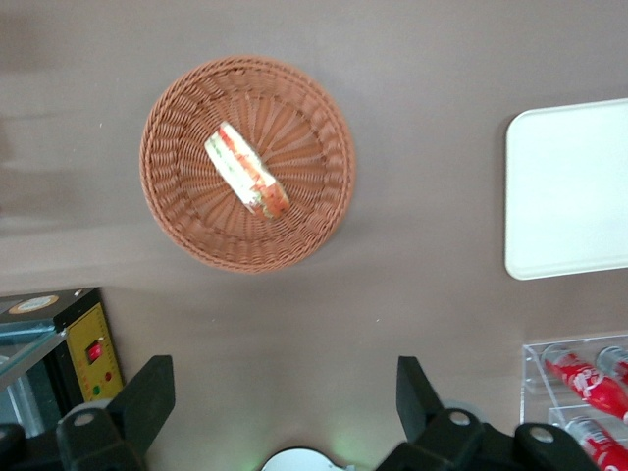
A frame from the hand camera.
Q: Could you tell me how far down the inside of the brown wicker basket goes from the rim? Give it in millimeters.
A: ~45 mm
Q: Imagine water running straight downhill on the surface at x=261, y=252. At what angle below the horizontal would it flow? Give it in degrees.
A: ~57 degrees
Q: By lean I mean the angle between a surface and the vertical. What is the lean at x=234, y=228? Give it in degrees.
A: ~86 degrees
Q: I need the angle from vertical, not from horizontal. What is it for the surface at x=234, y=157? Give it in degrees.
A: ~46 degrees
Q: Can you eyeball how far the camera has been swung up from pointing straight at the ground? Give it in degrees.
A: ~14 degrees
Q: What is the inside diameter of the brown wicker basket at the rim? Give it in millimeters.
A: ~275 mm
